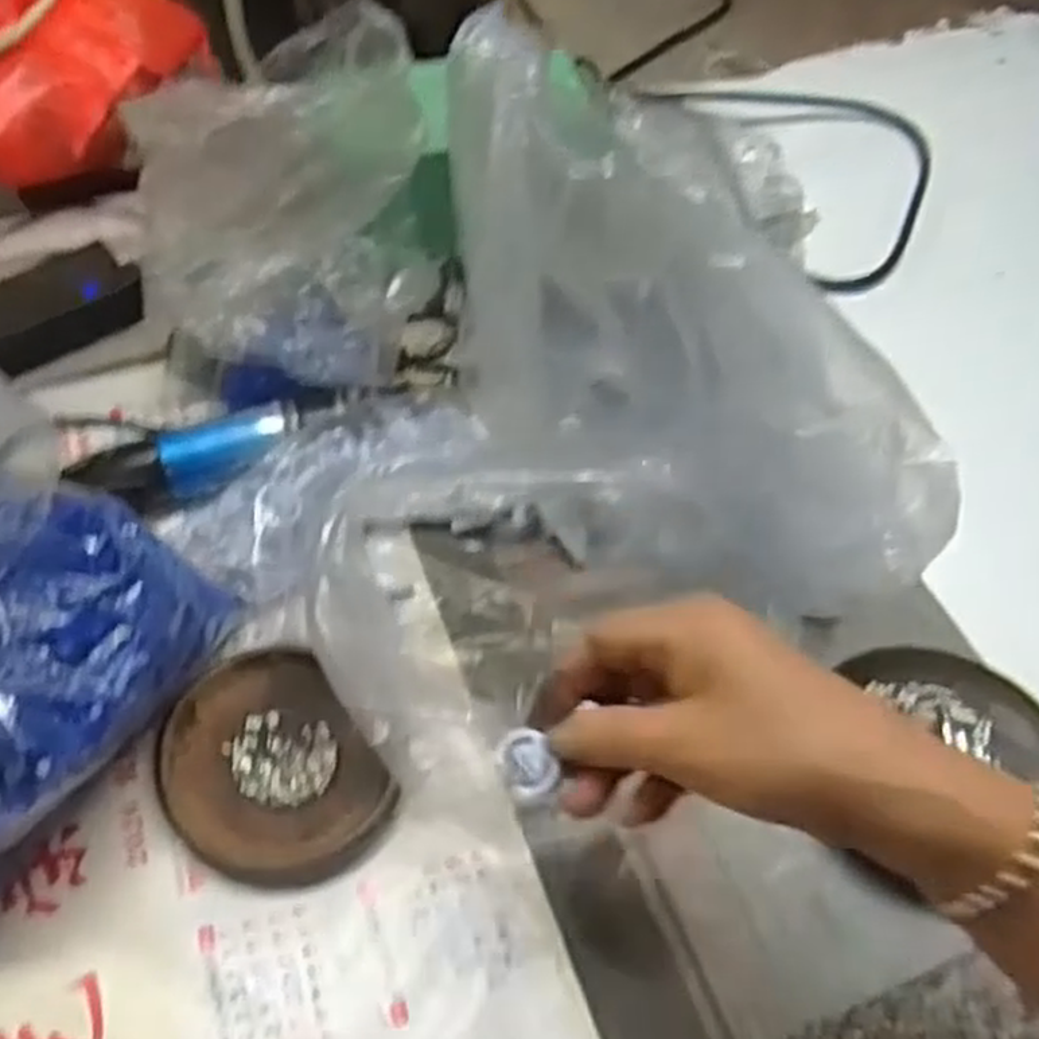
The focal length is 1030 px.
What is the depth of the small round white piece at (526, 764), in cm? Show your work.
Edges: (529, 727), (529, 802)
Physical span: about 2.8 cm
Span in the image = 802 - 727 = 75 px
Distance from the camera = focal length * physical span / span in the image = 1030 * 2.8 / 75 = 38.5 cm
